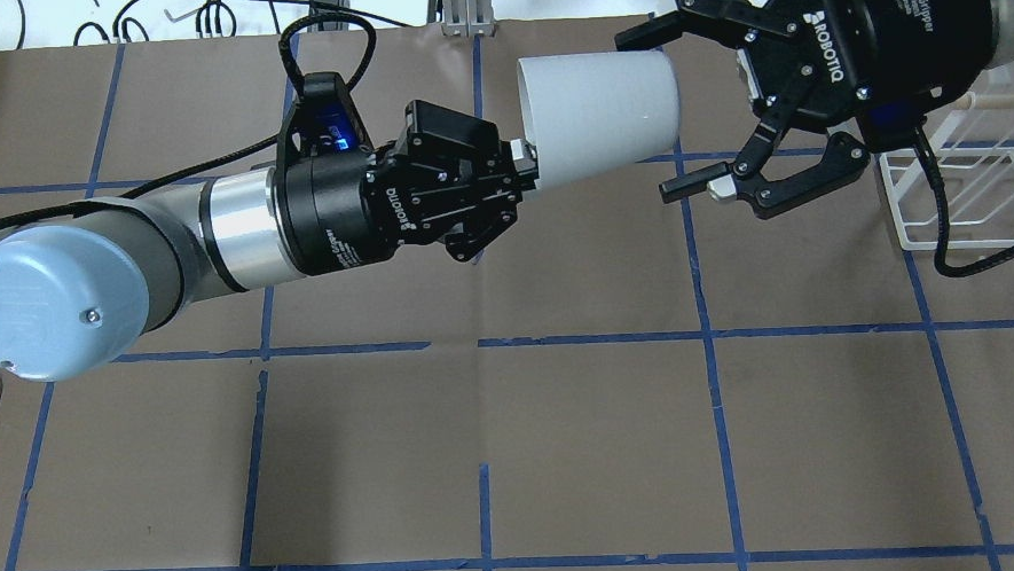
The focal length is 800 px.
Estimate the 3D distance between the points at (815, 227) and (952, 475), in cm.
30.3
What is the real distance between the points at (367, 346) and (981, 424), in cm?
64.4
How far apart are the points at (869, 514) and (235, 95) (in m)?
0.896
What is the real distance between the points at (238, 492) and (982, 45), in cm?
71.7
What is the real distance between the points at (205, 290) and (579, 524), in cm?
44.6
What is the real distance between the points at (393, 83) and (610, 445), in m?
0.554
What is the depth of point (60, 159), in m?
1.030
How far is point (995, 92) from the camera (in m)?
0.771
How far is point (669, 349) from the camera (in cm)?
86.7
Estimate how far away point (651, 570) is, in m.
0.774
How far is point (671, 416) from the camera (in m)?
0.838
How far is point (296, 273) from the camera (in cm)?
51.6
